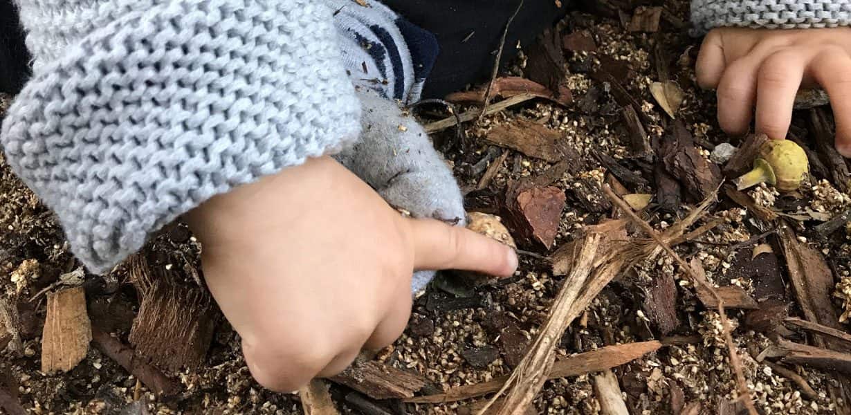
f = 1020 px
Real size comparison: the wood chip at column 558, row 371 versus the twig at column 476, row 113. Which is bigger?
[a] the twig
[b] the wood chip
[b]
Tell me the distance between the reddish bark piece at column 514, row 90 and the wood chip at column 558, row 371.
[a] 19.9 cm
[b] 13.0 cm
[b]
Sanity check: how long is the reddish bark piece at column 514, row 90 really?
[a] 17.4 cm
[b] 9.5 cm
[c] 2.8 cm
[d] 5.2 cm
[d]
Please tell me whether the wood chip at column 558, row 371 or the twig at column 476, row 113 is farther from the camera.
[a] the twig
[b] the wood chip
[a]
